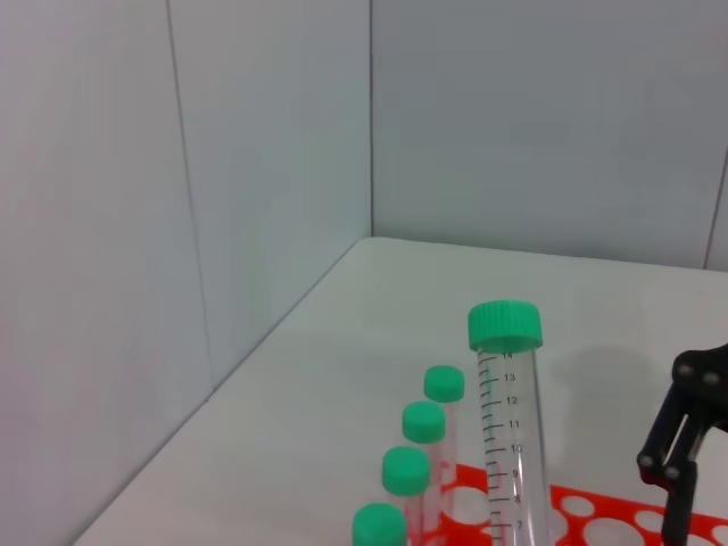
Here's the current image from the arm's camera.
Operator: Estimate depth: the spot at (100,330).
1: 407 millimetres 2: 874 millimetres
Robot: 1: 407 millimetres
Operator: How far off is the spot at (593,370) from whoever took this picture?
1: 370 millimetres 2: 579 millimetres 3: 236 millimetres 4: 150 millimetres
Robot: 2: 579 millimetres
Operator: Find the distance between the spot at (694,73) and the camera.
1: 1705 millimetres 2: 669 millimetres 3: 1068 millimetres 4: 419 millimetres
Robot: 2: 669 millimetres
